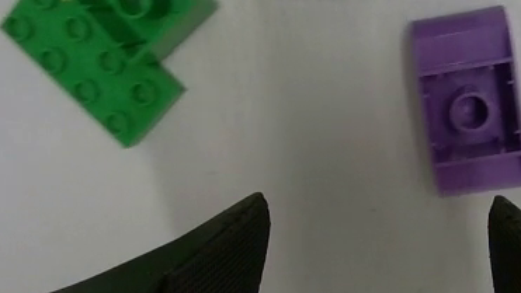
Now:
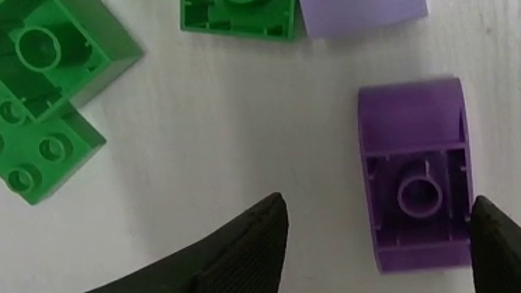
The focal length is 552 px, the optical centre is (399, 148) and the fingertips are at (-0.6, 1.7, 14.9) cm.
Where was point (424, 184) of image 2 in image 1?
[475, 100]
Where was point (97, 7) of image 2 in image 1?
out of view
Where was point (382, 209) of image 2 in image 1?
[437, 126]
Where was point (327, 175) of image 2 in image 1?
[385, 103]
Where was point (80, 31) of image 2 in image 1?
out of view
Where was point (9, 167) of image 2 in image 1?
[106, 112]
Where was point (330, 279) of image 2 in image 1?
[390, 201]
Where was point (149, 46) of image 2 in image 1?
out of view
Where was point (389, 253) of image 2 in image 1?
[445, 168]
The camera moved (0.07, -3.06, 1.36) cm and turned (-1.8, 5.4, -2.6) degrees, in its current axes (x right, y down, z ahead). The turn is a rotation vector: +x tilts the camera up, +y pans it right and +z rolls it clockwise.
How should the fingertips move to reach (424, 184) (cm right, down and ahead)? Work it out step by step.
In image 1: (475, 100)
Lens distortion: small
Without the rotation = (475, 100) rotated by (1.8, -5.4, 2.6) degrees = (425, 85)
Disparity in y = 85 - 184 = -99 px
Pixels from centre = 85 - 148 = -63 px
Depth = (focal length × move down - pixels from centre × move ahead) / disparity = (552 × (-3.06) - (-63) × 1.36) / (-99) = (-1689.12 - (-85.68)) / (-99) = -1603.44 / (-99) = 16.2 cm
Right of the camera = (x - centre x) × depth / focal length = (424 - 399) × 16.2 / 552 = 0.7 cm
Down from the camera = (y - centre y) × depth / focal length = (184 - 148) × 16.2 / 552 = 1.1 cm
Offset = (right, down, depth) - fingertips = (0.7, 1.1, 16.2) - (-0.6, 1.7, 14.9) = (1.3, -0.6, 1.3) cm
Between the fingers? maybe
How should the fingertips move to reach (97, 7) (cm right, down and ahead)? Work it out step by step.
In image 1: out of view, so can't triangulate
Depth by eye ≈ 16.4 cm
Right of the camera = (x - centre x) × depth / focal length = (97 - 399) × 16.4 / 552 = -9.0 cm
Down from the camera = (y - centre y) × depth / focal length = (7 - 148) × 16.4 / 552 = -4.2 cm
Offset = (right, down, depth) - fingertips = (-9.0, -4.2, 16.4) - (-0.6, 1.7, 14.9) = (-8.4, -5.9, 1.5) cm
Between the fingers? no
